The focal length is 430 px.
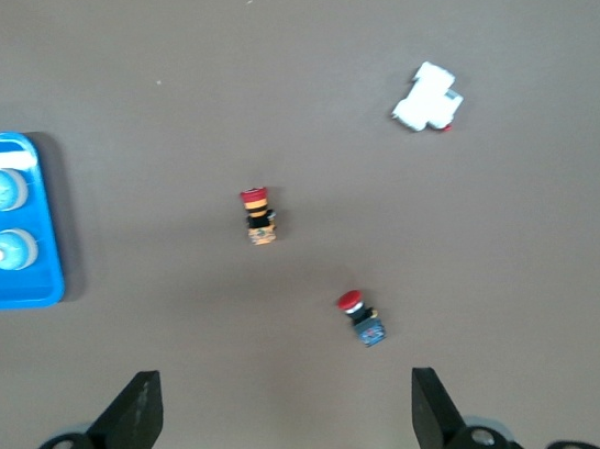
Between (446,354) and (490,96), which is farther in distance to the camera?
(446,354)

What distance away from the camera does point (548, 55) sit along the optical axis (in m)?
0.54

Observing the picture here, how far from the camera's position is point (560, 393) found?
24.50 inches

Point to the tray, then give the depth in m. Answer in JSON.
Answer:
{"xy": [6, 292], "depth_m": 0.694}

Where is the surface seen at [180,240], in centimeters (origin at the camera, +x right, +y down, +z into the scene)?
(-17.9, 2.5, 64.6)

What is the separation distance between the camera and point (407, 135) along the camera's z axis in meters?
0.58

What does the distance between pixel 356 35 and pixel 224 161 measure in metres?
0.25

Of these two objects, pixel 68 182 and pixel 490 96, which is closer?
pixel 490 96

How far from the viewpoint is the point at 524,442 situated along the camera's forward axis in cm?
64.5

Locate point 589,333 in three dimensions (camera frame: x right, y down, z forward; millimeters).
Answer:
(421, 159, 600)

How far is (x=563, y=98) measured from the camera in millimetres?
544

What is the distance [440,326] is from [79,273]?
22.12 inches

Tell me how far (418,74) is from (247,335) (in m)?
0.45

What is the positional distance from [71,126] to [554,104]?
26.68 inches

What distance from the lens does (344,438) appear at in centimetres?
67.9

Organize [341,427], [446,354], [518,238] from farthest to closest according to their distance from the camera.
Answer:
[341,427] > [446,354] > [518,238]

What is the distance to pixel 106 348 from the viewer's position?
0.70m

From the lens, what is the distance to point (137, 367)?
0.70 meters
